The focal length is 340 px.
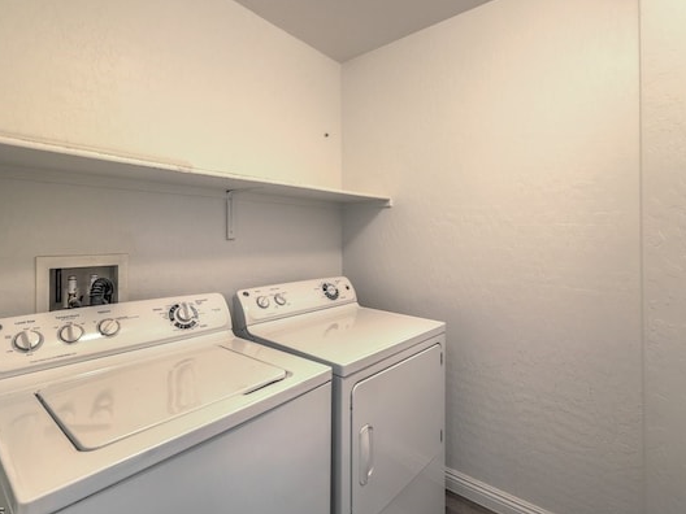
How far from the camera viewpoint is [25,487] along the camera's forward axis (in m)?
0.57

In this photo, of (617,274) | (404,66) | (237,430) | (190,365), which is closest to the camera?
(237,430)

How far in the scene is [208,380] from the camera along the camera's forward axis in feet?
3.27

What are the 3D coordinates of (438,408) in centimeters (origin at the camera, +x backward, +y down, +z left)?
(-159, 71, -45)

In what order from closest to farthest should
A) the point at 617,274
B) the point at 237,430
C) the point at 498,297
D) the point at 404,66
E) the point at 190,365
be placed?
1. the point at 237,430
2. the point at 190,365
3. the point at 617,274
4. the point at 498,297
5. the point at 404,66

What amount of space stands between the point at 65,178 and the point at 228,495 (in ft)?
3.97

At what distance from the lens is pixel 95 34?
130 cm

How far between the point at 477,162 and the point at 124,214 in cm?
168

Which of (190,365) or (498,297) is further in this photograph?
(498,297)

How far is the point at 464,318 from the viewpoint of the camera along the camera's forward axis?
1.84 metres

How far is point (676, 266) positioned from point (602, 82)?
0.81 meters

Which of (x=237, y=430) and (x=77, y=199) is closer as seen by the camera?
(x=237, y=430)

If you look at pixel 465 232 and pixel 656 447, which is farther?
pixel 465 232

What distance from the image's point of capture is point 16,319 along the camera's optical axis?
1.05m

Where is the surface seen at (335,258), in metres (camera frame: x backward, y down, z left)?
(-2.37, 0.01, 0.05)

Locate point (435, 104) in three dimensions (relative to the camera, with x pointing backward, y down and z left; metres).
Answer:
(-1.91, -0.87, -0.53)

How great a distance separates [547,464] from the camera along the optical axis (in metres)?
1.59

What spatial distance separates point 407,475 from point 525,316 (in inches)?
35.7

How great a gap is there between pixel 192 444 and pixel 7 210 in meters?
1.05

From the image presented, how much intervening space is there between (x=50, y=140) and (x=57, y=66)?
0.29 m

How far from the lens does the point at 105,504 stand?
628mm

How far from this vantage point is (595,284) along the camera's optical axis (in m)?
1.45

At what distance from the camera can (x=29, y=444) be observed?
69 centimetres
